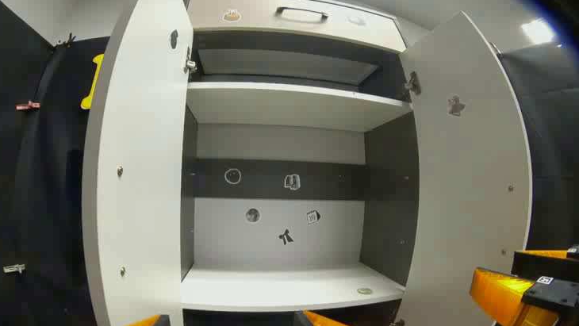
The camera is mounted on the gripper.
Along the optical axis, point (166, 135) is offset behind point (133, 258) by 12.6 centimetres.
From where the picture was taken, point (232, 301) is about 38.2 centimetres away.
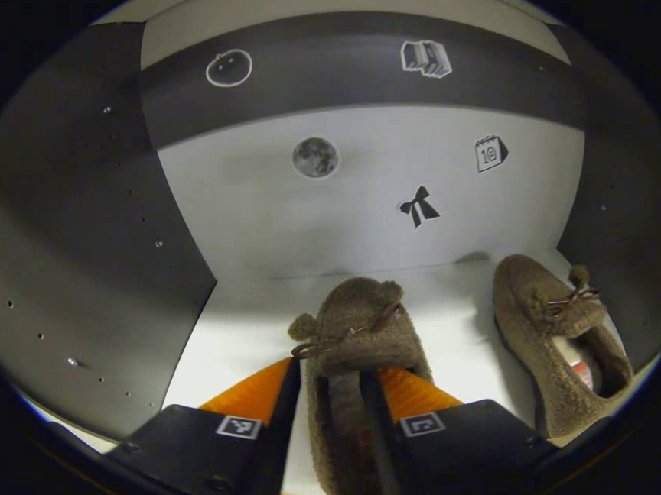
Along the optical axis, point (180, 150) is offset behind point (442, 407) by 11.5 centimetres.
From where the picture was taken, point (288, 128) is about 17.7 centimetres away.
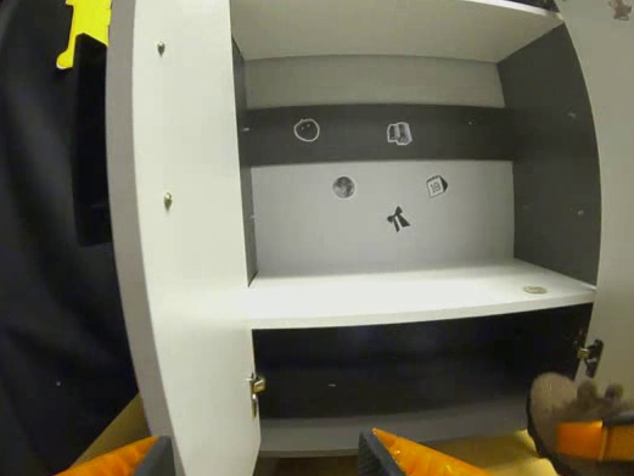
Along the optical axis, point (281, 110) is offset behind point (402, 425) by 20.9 centimetres.
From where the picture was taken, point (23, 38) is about 70.3 centimetres away.
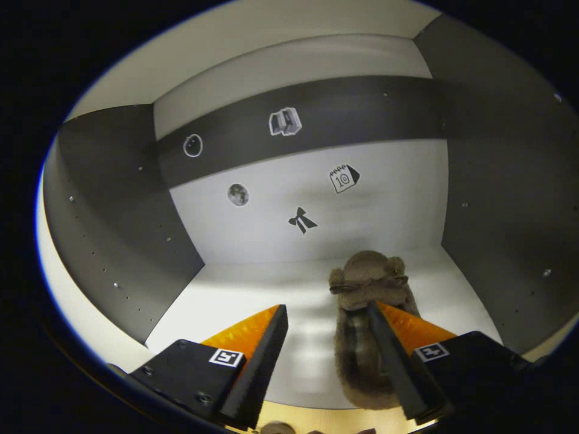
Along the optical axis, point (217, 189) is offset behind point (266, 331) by 22.0 centimetres.
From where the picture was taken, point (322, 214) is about 29.5 centimetres away.
